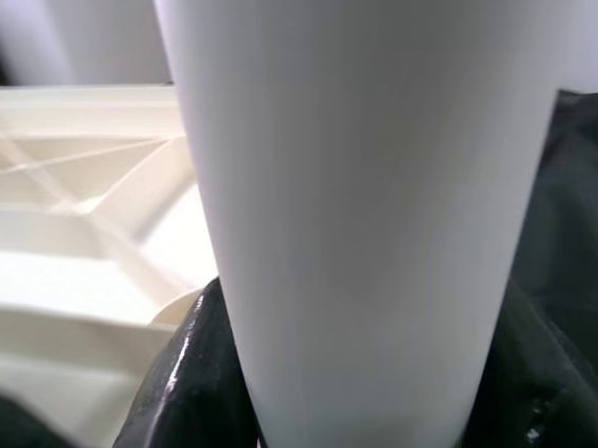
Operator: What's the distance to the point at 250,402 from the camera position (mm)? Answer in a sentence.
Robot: The estimated depth of the point at 250,402 from the camera is 62 mm.
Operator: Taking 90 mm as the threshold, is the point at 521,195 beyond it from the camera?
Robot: No.
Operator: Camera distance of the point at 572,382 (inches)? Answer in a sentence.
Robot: Seen from the camera, the point at 572,382 lies at a depth of 2.1 in.
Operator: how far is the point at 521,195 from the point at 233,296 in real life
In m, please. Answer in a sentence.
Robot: Going straight from the point at 233,296 to the point at 521,195 covers 0.039 m.
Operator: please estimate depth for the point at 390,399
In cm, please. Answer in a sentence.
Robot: Measured from the camera, the point at 390,399 is 5.3 cm away.
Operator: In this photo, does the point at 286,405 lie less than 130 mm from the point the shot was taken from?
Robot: Yes.
